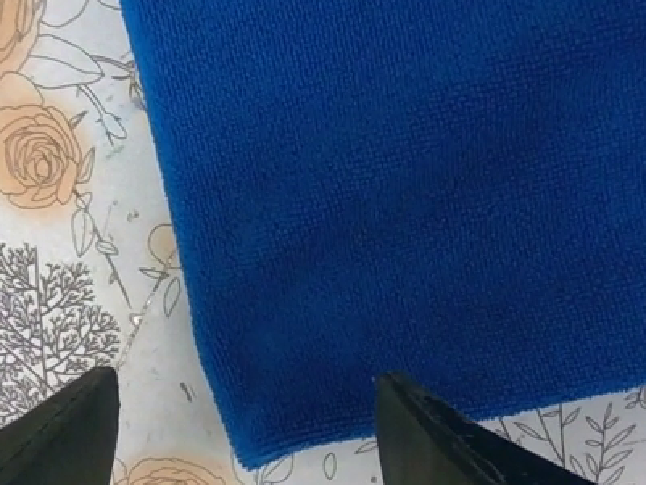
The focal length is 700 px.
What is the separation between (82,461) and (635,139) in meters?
0.130

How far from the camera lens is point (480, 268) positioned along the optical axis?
0.538 feet

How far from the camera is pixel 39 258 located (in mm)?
178

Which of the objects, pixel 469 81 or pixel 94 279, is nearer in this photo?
pixel 469 81

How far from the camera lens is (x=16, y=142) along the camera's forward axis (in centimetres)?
17.4

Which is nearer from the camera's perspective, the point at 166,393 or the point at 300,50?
the point at 300,50

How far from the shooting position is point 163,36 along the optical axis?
160mm

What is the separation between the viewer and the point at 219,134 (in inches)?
6.40

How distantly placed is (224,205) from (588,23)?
3.42 inches

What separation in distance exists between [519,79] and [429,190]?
0.030m

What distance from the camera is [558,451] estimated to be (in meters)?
0.181

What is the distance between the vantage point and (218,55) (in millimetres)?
160

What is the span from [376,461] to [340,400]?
0.026m

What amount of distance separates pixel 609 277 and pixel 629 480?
2.27 inches

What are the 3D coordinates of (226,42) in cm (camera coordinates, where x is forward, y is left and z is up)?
(15.9, 2.2, 4.5)

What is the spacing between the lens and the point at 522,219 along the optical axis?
16.2 centimetres

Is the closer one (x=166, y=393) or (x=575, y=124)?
(x=575, y=124)

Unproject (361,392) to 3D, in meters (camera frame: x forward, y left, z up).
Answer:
(0.168, -0.009, -0.036)

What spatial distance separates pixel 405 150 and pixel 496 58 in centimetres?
2.7

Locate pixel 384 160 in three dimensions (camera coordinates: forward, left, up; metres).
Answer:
(0.161, -0.013, 0.018)

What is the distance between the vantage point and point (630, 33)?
6.14 inches
